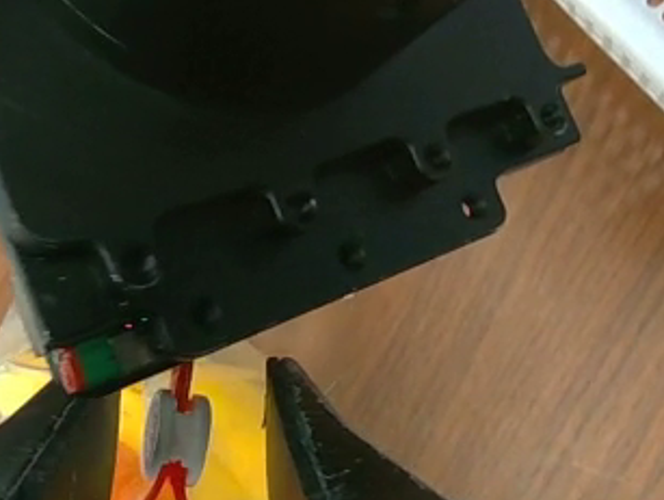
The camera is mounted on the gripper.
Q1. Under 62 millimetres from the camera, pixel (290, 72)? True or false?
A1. False

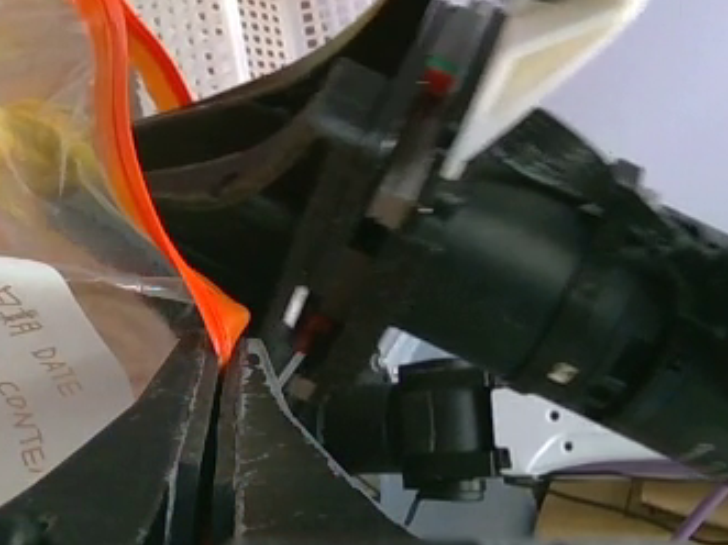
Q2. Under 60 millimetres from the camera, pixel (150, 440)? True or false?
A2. False

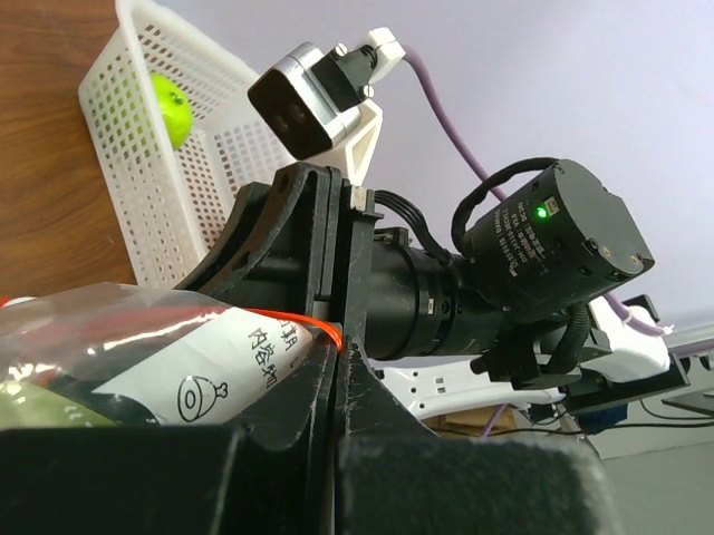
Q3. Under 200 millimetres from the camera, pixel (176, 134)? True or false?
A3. False

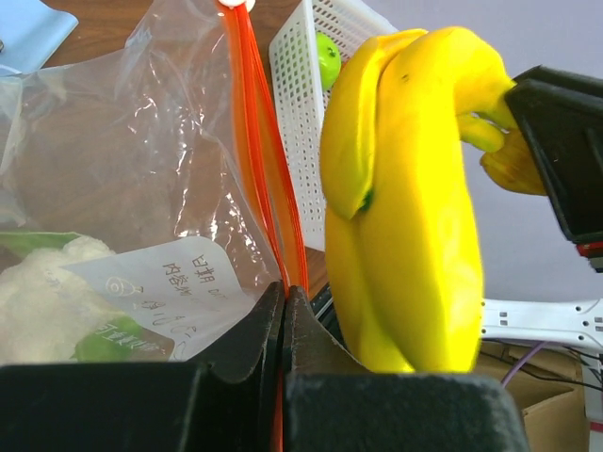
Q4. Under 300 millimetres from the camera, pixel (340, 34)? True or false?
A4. False

